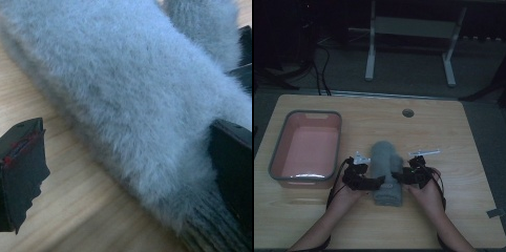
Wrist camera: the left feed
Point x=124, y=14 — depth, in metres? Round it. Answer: Around 0.10 metres.
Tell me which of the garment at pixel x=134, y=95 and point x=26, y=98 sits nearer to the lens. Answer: Looks like the garment at pixel x=134, y=95.
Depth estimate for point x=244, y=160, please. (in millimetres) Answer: Somewhere near 79 millimetres.
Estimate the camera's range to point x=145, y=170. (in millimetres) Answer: Its depth is about 92 millimetres.
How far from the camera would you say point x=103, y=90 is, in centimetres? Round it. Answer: Approximately 9 centimetres.
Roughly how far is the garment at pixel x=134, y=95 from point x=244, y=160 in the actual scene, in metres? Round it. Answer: Looks like 0.04 metres.
